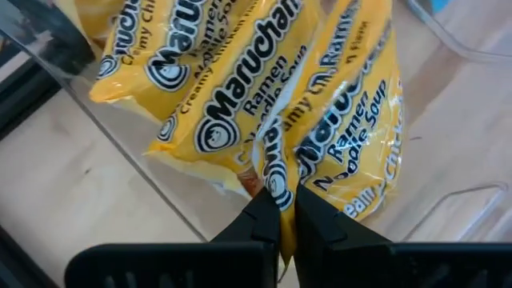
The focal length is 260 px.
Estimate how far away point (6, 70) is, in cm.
20.3
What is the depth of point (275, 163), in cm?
9.1
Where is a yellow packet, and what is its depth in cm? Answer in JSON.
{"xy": [170, 33], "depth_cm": 12.8}
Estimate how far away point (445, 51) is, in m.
0.230
